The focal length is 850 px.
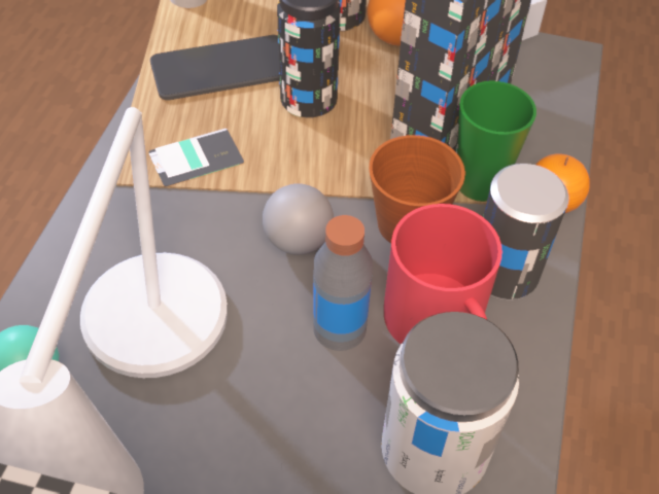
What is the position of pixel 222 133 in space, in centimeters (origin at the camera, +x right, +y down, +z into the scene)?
(-11.3, -12.1, 90.5)

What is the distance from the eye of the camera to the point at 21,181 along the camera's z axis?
6.087ft

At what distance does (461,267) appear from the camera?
77.3 centimetres

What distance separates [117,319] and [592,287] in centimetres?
120.8

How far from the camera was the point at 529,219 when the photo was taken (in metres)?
0.690

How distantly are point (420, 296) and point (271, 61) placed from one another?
1.325 feet

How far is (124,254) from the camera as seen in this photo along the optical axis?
2.654 feet

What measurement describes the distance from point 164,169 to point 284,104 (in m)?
0.149

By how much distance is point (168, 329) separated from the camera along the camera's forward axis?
73.8 cm

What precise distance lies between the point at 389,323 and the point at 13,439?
1.238ft

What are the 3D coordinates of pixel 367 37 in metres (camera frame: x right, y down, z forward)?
(0.045, -0.250, 1.009)

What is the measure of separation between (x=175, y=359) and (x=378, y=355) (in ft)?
0.573

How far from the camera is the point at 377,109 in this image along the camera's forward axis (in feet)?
3.063

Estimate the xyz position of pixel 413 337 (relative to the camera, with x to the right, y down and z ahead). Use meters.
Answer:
(0.058, 0.063, 0.587)

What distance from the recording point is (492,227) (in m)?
0.706

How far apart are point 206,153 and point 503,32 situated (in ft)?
1.063

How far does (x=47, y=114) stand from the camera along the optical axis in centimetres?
198.1

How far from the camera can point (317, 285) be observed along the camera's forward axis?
68.9 centimetres
